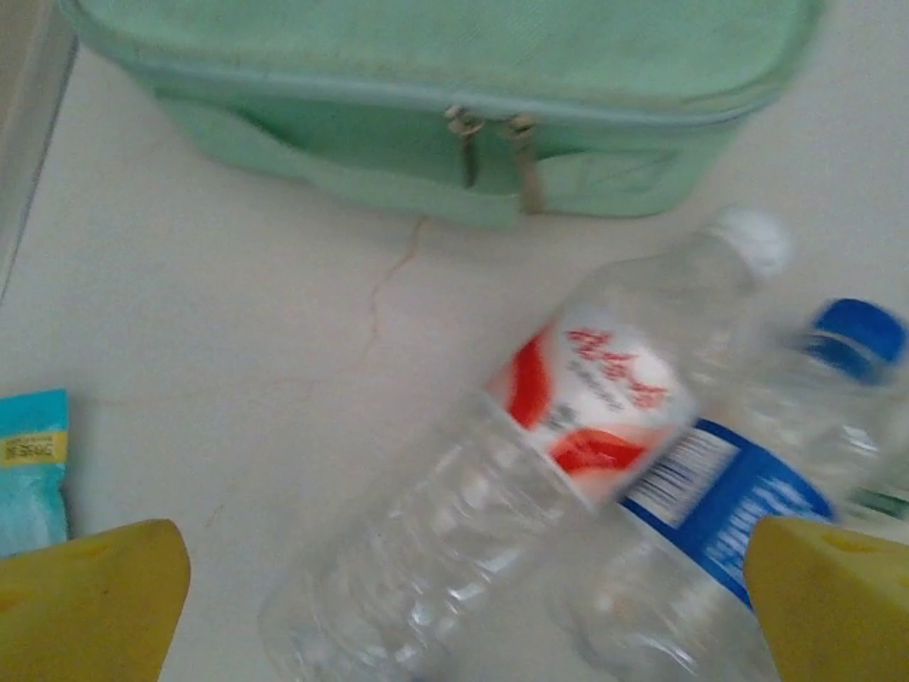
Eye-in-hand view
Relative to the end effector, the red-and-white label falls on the right.
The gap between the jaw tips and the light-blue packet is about 0.233 m.
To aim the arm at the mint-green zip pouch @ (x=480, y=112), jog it 0.005 m right and 0.061 m up.
